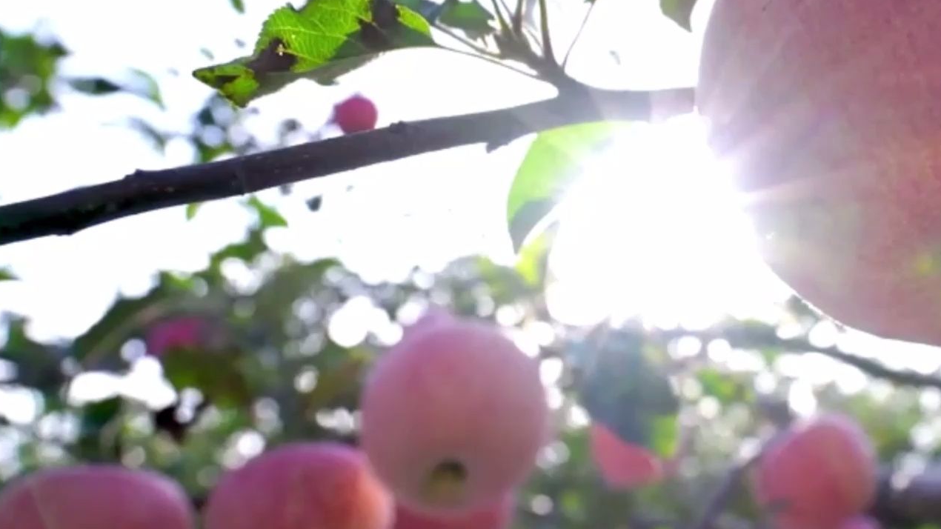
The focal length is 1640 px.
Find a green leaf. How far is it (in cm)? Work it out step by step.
Pixel: (317, 43)
Opposite edges: (202, 81), (412, 10)
Span in pixels = √((412 − 202)² + (81 − 10)²) = 222 px
Physical span ≈ 5.5 cm
Depth = focal length × physical span / span in pixels = 1640 × 5.5 / 222 = 40.6 cm
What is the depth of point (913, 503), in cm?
77.4
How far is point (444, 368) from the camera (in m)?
0.624
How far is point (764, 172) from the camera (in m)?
0.372
